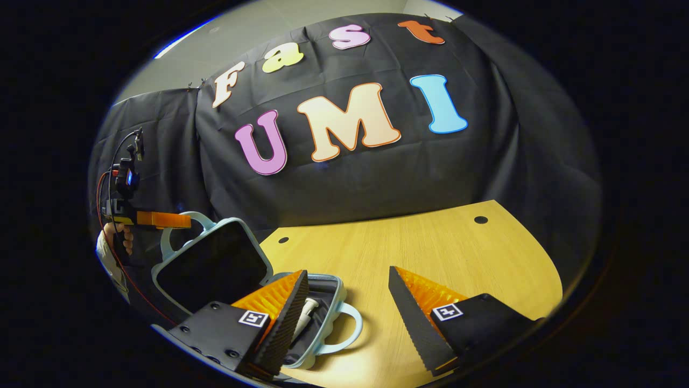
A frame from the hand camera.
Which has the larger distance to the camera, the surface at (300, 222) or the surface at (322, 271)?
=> The surface at (300, 222).
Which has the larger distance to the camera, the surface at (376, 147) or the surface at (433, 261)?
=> The surface at (376, 147).
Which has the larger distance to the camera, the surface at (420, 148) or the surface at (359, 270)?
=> The surface at (420, 148).
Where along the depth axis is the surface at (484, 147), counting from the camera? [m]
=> Roughly 0.54 m.
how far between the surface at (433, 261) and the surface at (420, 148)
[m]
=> Roughly 0.48 m.
